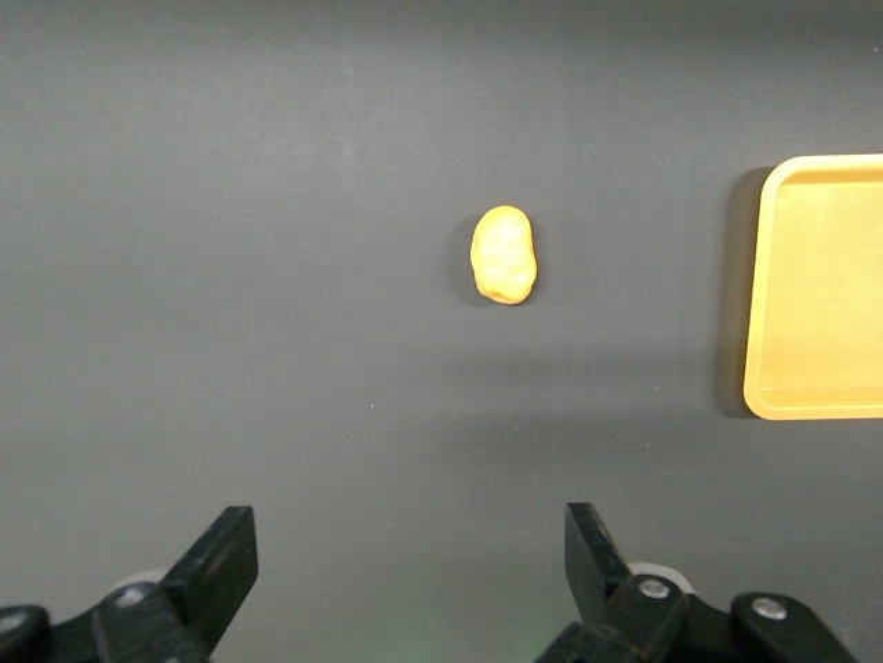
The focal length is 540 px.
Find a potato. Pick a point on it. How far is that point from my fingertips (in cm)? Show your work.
Where the fingertips would meet: pixel (412, 539), depth ≈ 16.4 cm
Potato: pixel (504, 263), depth ≈ 49.8 cm
Forward = object depth - fingertip depth = 49.8 - 16.4 = 33.4 cm
Right of the fingertips ≈ 6.5 cm
Down from the fingertips ≈ -13.1 cm
Total distance = √(forward² + right² + down²) = √(33.4² + 6.5² + (-13.1)²) = 36.5 cm
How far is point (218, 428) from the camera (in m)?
0.59
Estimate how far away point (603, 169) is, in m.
0.53
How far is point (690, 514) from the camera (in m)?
0.60
